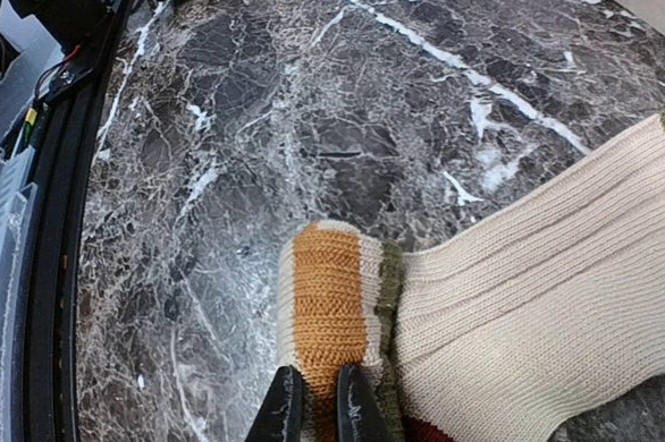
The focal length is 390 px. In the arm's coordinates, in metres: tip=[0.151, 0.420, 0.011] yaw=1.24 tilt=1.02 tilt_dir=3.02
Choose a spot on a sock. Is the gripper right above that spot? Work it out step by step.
Sock: pixel (553, 306)
Going straight down, the gripper lands at: (320, 382)
Gap right in the image ≈ 0.065 m
Gap up in the image ≈ 0.014 m
Image right, in the arm's axes = (cos(yaw), sin(yaw)) = (cos(1.24), sin(1.24)) = (0.325, 0.946)
Image up, in the arm's axes = (-sin(yaw), cos(yaw)) = (-0.946, 0.325)
Move = gap right × image right + gap up × image up = 0.065 × (0.325, 0.946) + 0.014 × (-0.946, 0.325) = (0.008, 0.066) m
Target = tip + move = (0.151, 0.420) + (0.008, 0.066) = (0.159, 0.486) m
Length of the move = √(0.008² + 0.066²) = 0.066 m
Lined up (within 0.02 m)? 0.066 ≥ 0.02, so no
